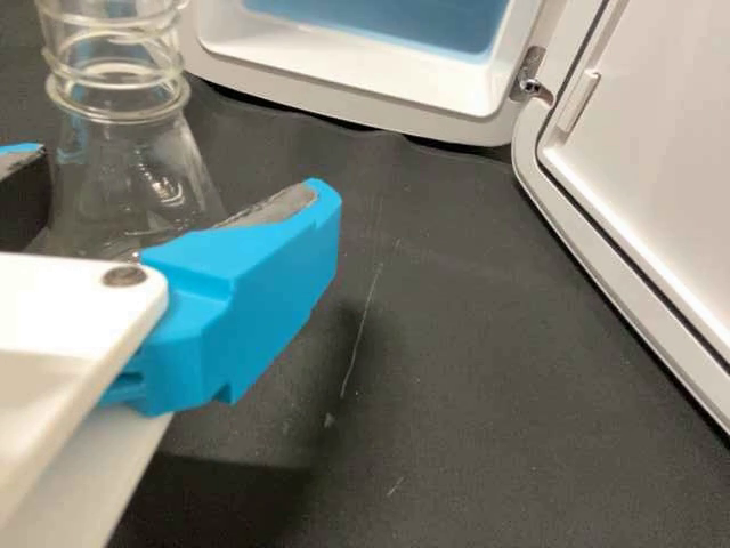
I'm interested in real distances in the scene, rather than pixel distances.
range the spot at (496, 190) to the spot at (188, 524): 0.259 m
nearer item, the spot at (671, 217) vs the spot at (496, 190): the spot at (671, 217)
the spot at (671, 305) camera depth: 0.233 m
